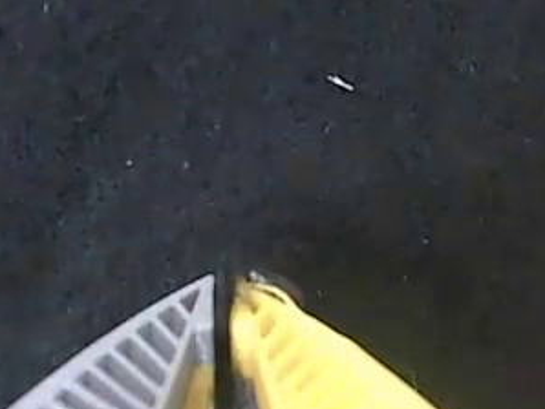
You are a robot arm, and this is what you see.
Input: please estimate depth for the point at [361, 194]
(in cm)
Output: 13.9 centimetres.
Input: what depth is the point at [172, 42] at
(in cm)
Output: 13.6 centimetres.
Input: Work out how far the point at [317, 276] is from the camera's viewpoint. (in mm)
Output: 140 millimetres.
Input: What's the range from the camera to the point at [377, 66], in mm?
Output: 137 millimetres.
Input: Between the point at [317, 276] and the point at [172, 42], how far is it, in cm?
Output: 4.6 centimetres.
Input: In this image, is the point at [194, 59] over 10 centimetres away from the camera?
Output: Yes.
